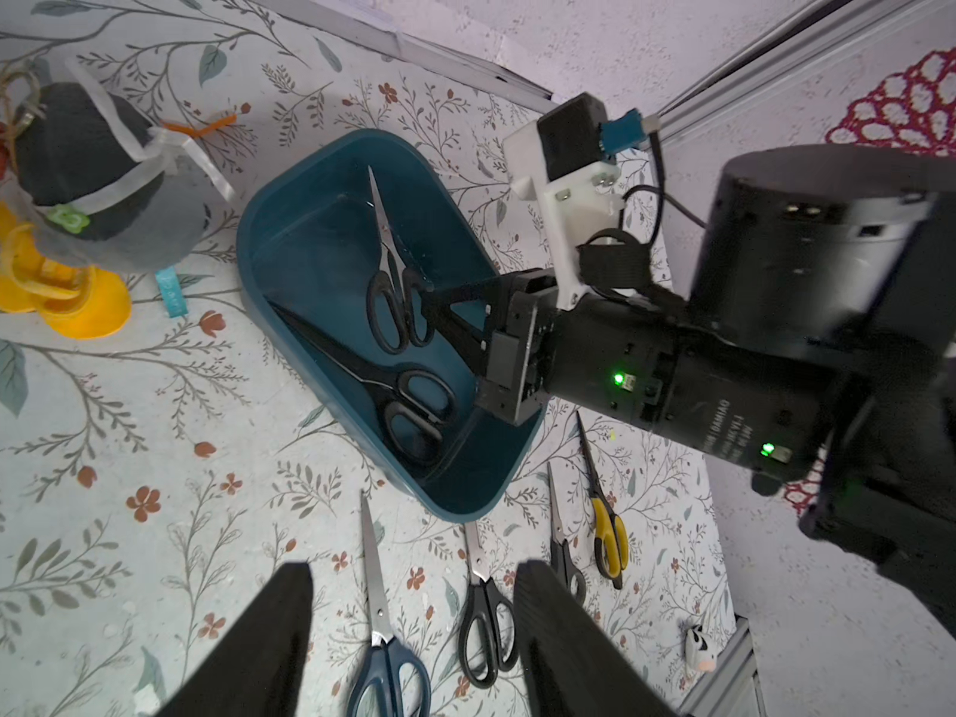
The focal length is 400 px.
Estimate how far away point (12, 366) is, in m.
0.199
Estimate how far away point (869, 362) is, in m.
0.131
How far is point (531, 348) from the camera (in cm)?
20.1
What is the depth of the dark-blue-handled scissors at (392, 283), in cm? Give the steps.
Real size ≈ 12.7 cm
Edge pixels: (371, 168), (405, 347)
Apparent size = sqrt((405 - 371)^2 + (347 - 168)^2) = 182 px
Depth = focal length * real size / apparent size = 400 * 12.7 / 182 = 27.9 cm
